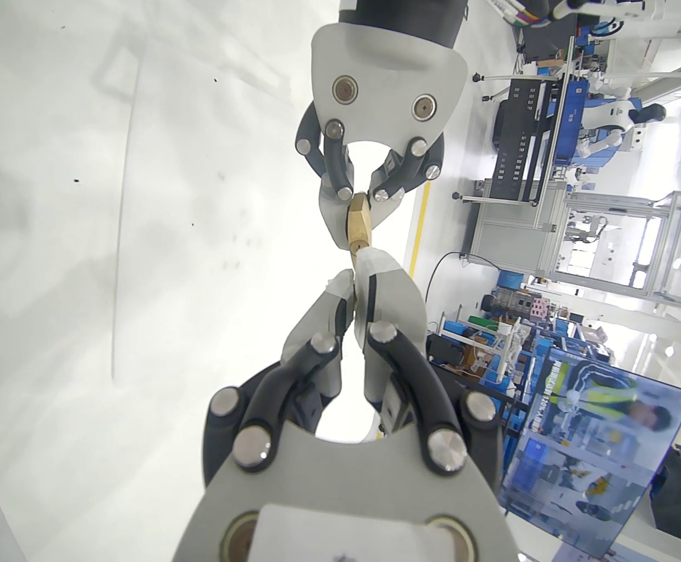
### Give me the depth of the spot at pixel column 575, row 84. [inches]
77.1 inches, roughly.

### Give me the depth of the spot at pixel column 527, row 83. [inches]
86.8 inches, roughly.

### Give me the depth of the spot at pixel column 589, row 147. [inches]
103.0 inches, roughly.

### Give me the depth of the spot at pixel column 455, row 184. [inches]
101.0 inches, roughly.

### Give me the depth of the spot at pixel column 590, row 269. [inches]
110.4 inches, roughly.

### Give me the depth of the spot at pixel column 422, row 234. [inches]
88.3 inches, roughly.

